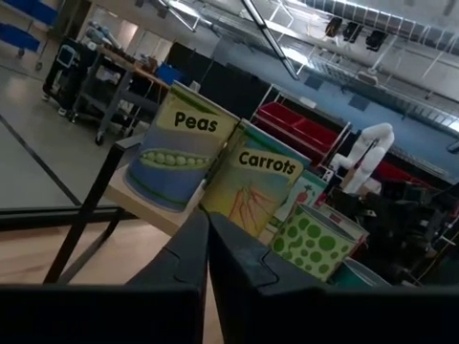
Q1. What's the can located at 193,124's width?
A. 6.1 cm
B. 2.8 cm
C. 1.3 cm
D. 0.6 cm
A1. A.

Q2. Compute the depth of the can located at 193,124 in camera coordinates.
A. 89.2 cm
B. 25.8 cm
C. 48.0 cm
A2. B.

